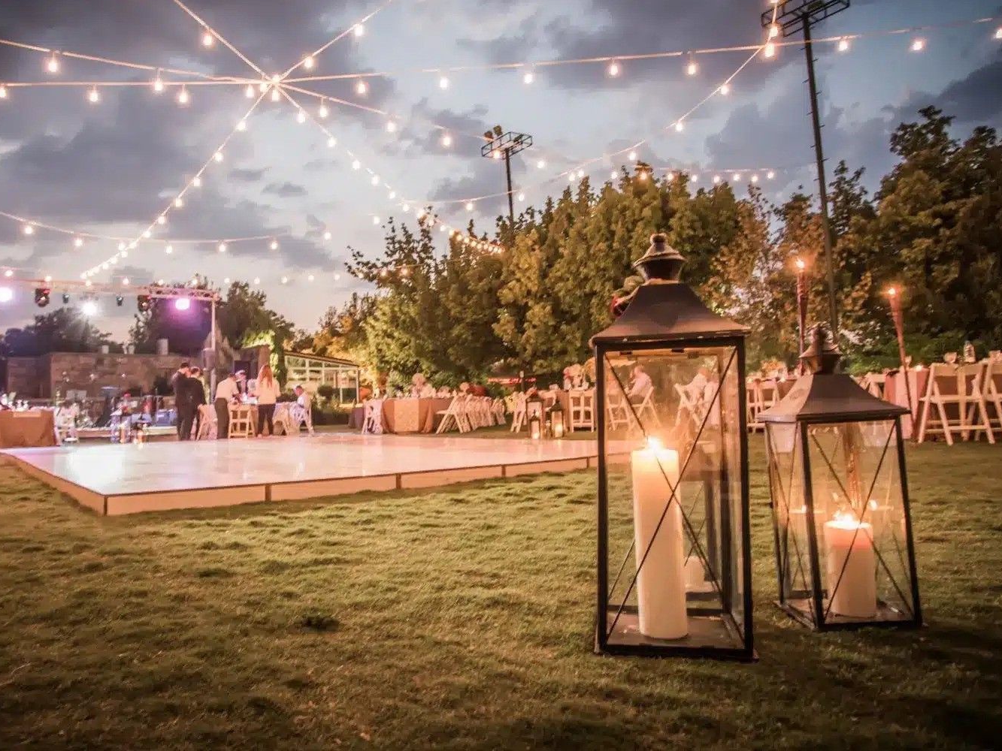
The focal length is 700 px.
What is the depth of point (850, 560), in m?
1.880
